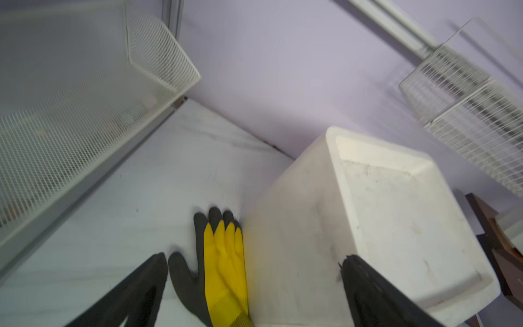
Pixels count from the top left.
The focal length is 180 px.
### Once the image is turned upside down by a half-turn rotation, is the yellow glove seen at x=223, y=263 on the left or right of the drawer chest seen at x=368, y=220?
right

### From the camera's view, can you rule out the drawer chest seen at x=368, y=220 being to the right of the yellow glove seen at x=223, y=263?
no

